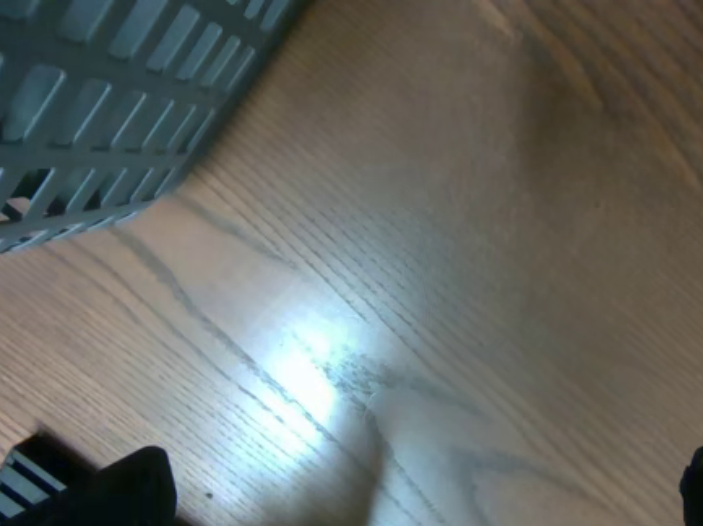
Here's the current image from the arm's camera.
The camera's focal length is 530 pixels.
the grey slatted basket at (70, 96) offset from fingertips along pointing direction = 10.6 cm
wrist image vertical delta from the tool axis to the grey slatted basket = up 5.5 cm
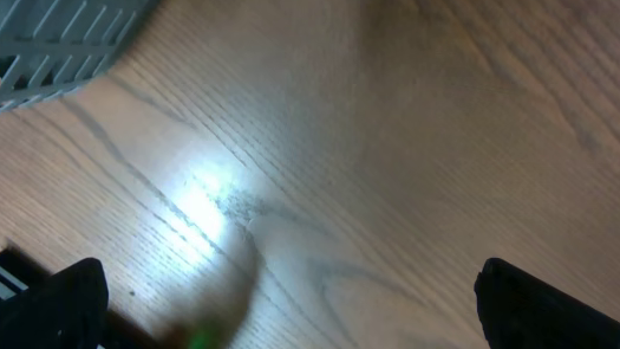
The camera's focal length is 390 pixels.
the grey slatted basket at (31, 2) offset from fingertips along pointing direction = 10.6 cm
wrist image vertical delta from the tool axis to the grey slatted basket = up 5.5 cm
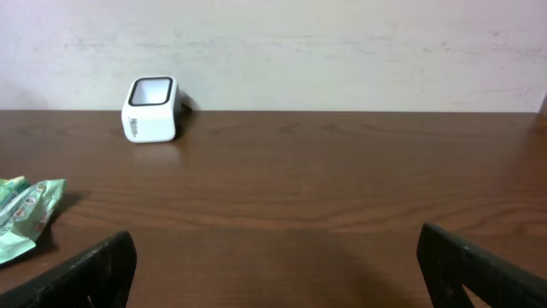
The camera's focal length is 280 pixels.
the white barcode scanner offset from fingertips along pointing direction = 38.2 cm
